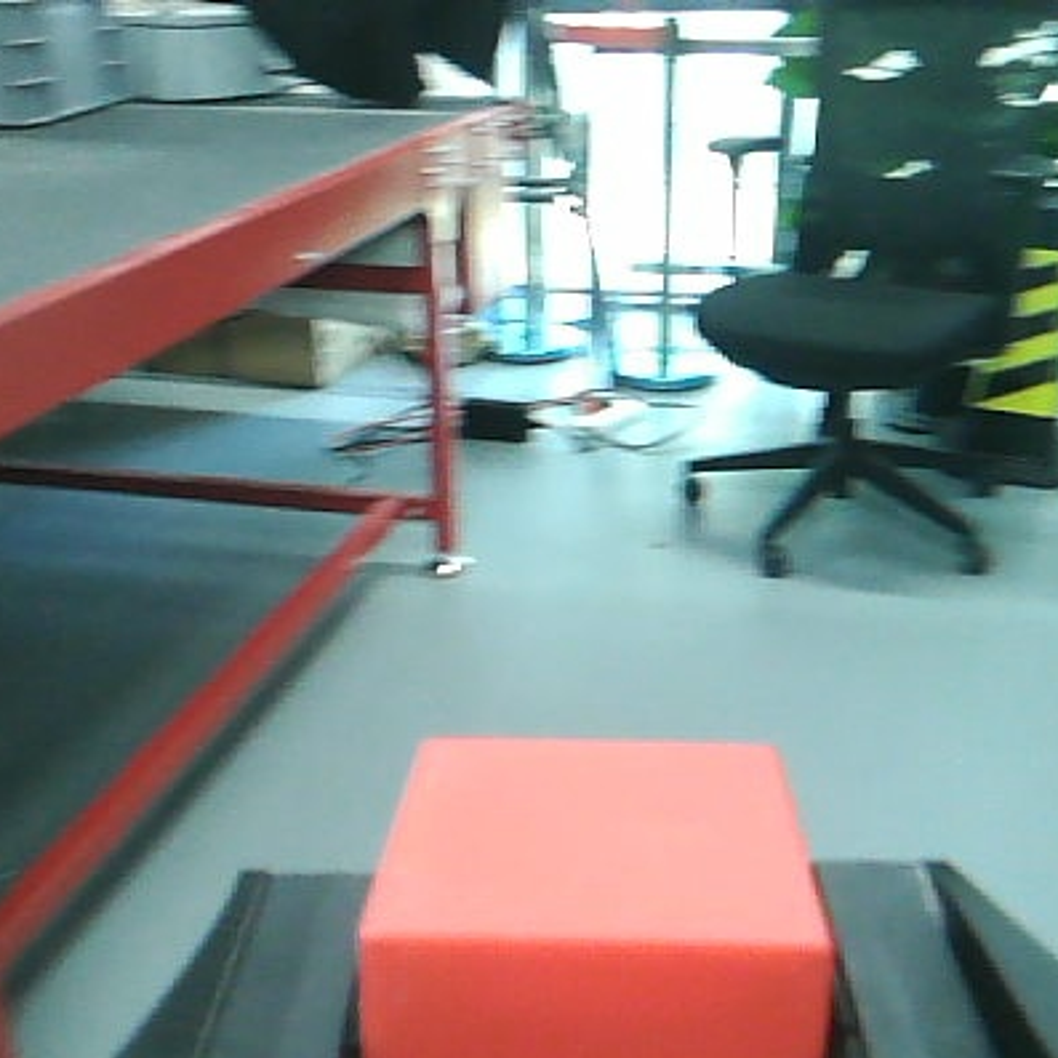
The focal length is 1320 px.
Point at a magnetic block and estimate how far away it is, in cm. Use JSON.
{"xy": [598, 947], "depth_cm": 8.8}
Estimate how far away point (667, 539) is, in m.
2.516
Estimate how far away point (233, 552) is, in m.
2.508
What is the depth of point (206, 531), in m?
2.594
